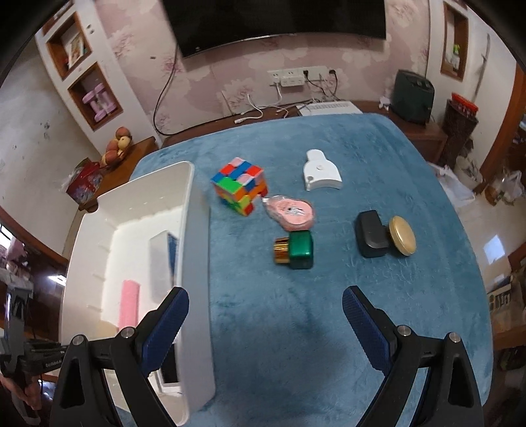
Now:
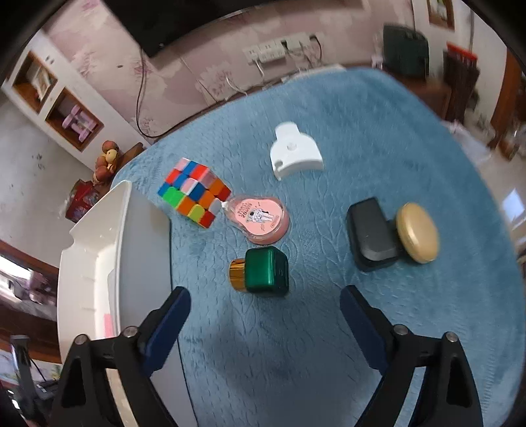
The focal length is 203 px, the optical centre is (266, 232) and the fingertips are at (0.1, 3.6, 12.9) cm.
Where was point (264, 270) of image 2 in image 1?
[304, 245]
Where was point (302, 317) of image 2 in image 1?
[322, 286]
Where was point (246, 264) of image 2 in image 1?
[289, 240]
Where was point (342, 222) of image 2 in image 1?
[350, 224]
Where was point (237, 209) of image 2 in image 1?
[277, 204]
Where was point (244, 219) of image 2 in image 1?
[283, 212]
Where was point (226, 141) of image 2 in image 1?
[262, 152]
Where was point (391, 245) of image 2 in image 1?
[385, 240]
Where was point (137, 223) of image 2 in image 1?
[194, 199]
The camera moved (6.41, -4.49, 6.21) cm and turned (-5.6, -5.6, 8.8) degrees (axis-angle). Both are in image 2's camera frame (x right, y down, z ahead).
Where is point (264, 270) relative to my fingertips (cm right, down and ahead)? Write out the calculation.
Same point in image 1: (304, 245)
Lens distortion: small
Without the rotation = (304, 245) rotated by (5.6, 5.6, -8.8) degrees = (325, 218)
Shift in x = 325 - 264 = 61 px
Pixels from centre = 325 - 266 = 59 px
Depth = (focal length × move right - pixels from centre × move ahead) / shift = (203 × 6.41 - 59 × 6.21) / 61 = (1301.23 - 366.39) / 61 = 934.84 / 61 = 15.3 cm
Right of the camera = (x - centre x) × depth / focal length = (264 - 266) × 15.3 / 203 = -0.2 cm
Down from the camera = (y - centre y) × depth / focal length = (270 - 232) × 15.3 / 203 = 2.9 cm
Offset = (right, down, depth) - fingertips = (-0.2, 2.9, 15.3) - (0.1, 3.6, 12.9) = (-0.3, -0.7, 2.4) cm
Would the fingertips close on that exact spot? no
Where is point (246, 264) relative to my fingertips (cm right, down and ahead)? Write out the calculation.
Same point in image 1: (289, 240)
Lens distortion: small
Without the rotation = (289, 240) rotated by (5.6, 5.6, -8.8) degrees = (309, 215)
Shift in x = 309 - 246 = 63 px
Pixels from centre = 309 - 266 = 43 px
Depth = (focal length × move right - pixels from centre × move ahead) / shift = (203 × 6.41 - 43 × 6.21) / 63 = (1301.23 - 267.03) / 63 = 1034.2 / 63 = 16.4 cm
Right of the camera = (x - centre x) × depth / focal length = (246 - 266) × 16.4 / 203 = -1.6 cm
Down from the camera = (y - centre y) × depth / focal length = (264 - 232) × 16.4 / 203 = 2.6 cm
Offset = (right, down, depth) - fingertips = (-1.6, 2.6, 16.4) - (0.1, 3.6, 12.9) = (-1.7, -1.0, 3.5) cm
Would the fingertips close on that exact spot? no
